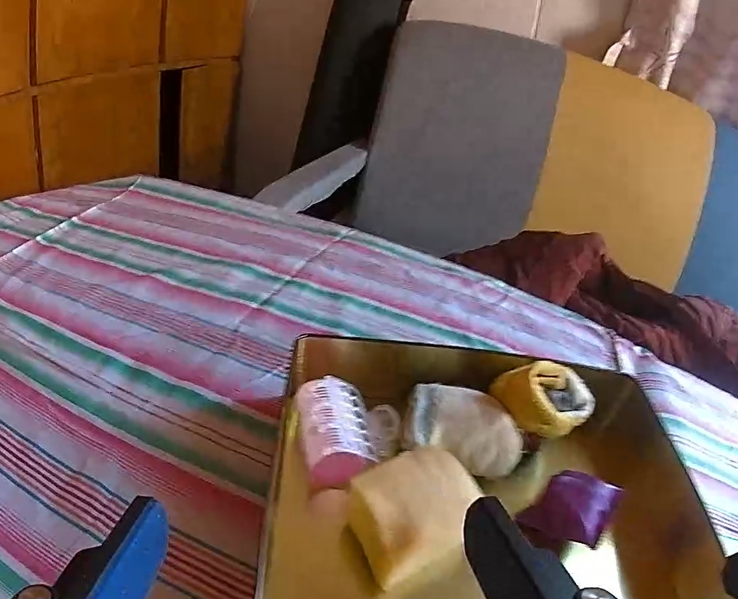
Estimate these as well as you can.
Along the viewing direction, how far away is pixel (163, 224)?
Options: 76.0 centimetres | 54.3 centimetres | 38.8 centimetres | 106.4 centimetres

54.3 centimetres

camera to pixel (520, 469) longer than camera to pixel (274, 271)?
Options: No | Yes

No

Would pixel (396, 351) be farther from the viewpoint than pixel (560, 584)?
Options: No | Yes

Yes

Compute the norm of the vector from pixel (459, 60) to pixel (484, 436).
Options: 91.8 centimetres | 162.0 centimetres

91.8 centimetres

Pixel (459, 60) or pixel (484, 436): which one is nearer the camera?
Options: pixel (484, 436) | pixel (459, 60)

pixel (484, 436)

